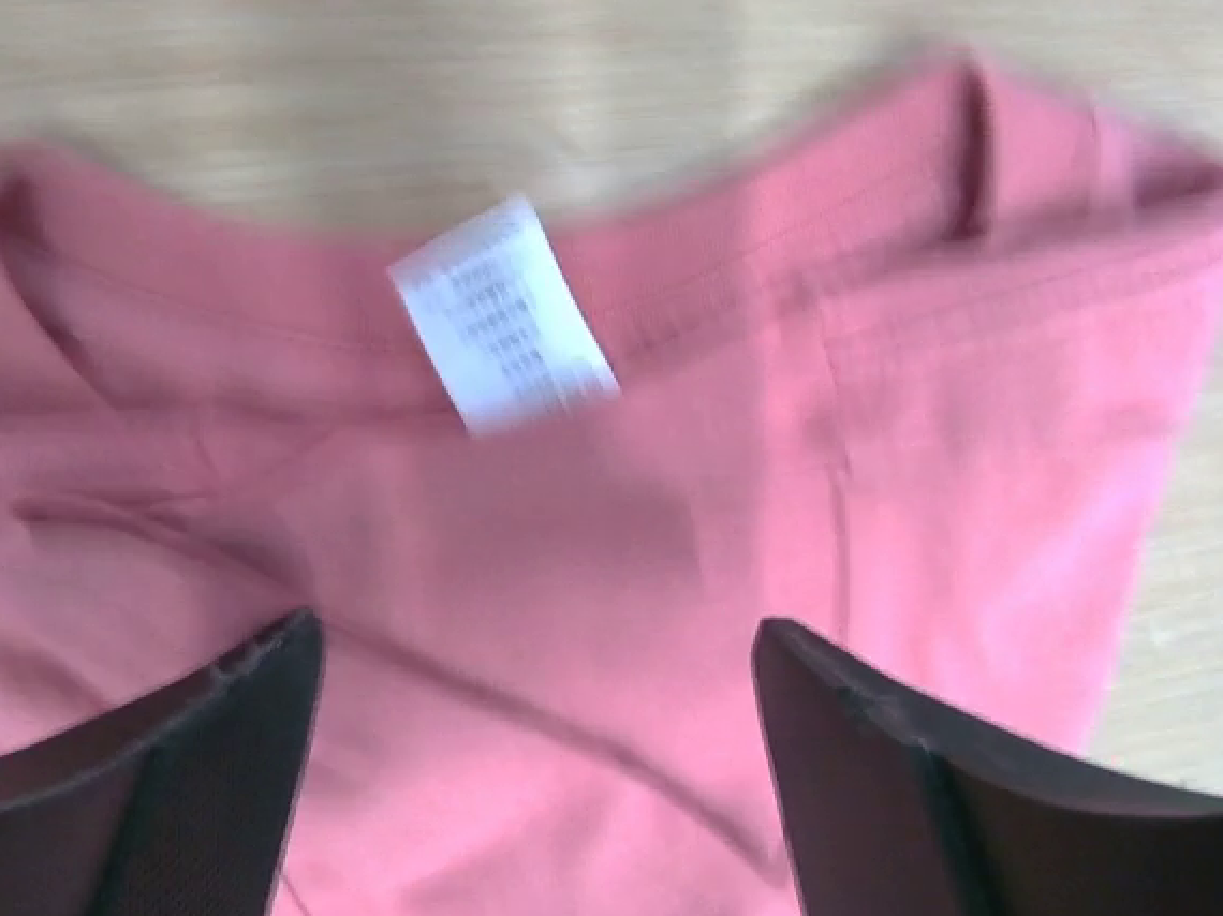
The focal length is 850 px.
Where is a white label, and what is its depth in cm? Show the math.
Position in the image: (511, 348)
Endpoints: (454, 228), (544, 413)
Span in the image = √((544 − 454)² + (413 − 228)²) = 206 px
Physical span ≈ 3.5 cm
Depth = focal length × physical span ÷ span in the image = 850 × 3.5 ÷ 206 = 14.4 cm
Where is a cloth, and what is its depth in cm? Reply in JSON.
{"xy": [908, 348], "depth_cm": 16.6}
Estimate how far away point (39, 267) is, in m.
0.127
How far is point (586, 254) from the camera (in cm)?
14.5
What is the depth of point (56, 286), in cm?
12.9
